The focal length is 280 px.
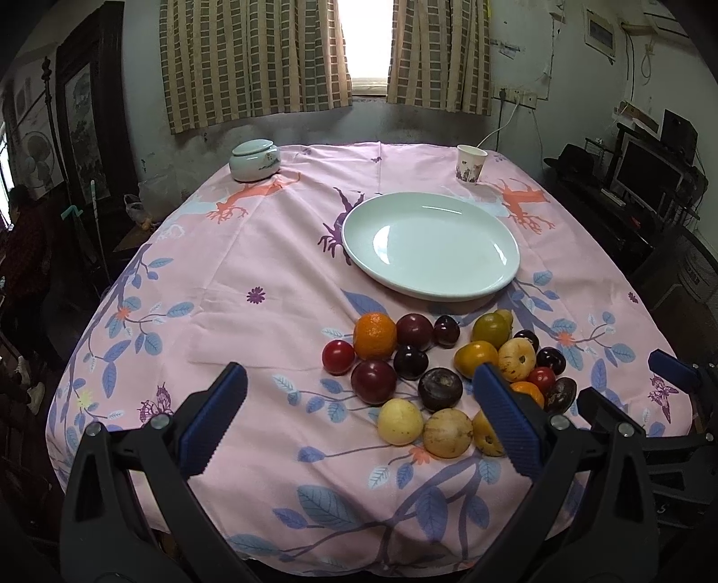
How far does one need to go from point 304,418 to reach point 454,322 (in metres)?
0.17

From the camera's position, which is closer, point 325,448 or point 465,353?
point 325,448

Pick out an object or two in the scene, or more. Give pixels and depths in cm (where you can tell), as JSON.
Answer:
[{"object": "empty white plate", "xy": [502, 273]}, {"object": "lidded white ceramic jar", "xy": [254, 160], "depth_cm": 58.1}, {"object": "paper cup", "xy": [470, 164], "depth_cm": 53.2}]

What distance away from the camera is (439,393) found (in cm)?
21.4

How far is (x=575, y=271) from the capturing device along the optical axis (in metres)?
0.34

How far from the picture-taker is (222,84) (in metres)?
0.92

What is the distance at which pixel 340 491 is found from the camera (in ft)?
0.53

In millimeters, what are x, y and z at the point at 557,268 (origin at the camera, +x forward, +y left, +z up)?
(346, -306, 24)

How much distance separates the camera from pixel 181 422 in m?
0.06

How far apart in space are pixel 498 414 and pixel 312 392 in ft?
0.62

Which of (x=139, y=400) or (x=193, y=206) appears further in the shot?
(x=193, y=206)

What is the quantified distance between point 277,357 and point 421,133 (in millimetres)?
1237

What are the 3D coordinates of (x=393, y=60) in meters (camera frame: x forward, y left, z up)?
(0.832, -0.139, 0.900)

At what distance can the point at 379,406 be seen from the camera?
0.23 metres

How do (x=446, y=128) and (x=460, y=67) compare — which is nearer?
(x=460, y=67)

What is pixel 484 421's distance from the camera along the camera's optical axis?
18.0 centimetres

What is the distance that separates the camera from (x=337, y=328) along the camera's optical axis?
29.3cm

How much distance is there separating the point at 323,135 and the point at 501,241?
3.549 ft
